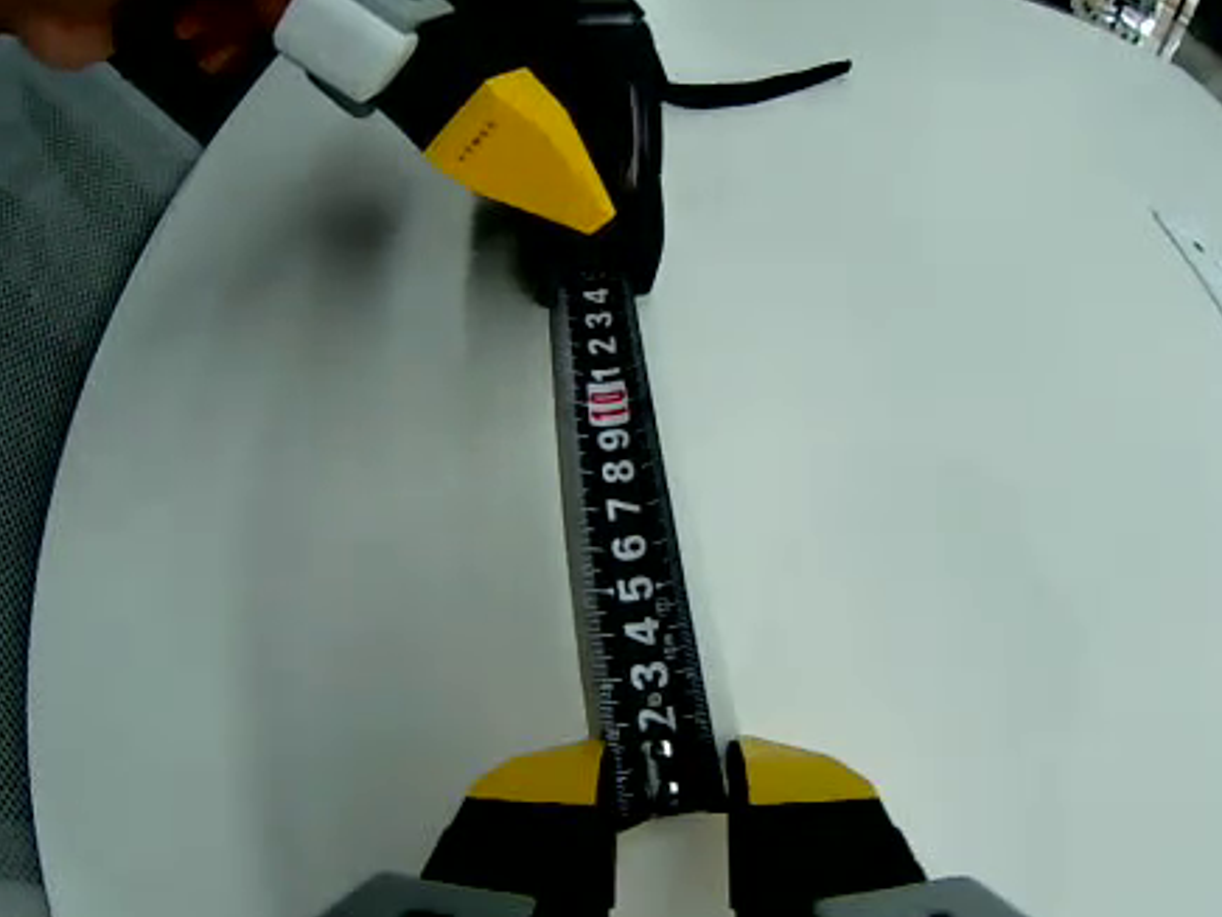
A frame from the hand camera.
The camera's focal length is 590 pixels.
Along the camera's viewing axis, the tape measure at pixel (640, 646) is 12 centimeters out.
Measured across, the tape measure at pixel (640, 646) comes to 2 centimeters.
